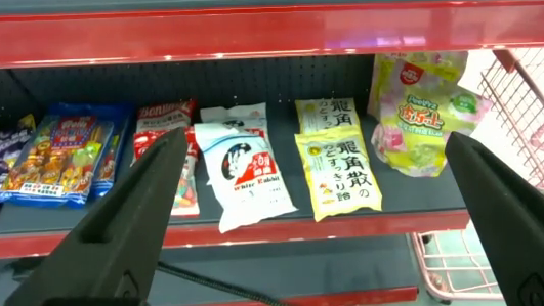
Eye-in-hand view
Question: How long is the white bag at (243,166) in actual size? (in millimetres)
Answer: 176

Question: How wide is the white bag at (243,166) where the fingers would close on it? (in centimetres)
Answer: 11.9

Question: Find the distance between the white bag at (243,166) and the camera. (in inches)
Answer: 22.8

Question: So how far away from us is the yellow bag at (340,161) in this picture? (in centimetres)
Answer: 62.3

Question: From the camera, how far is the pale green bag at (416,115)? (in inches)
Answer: 21.9

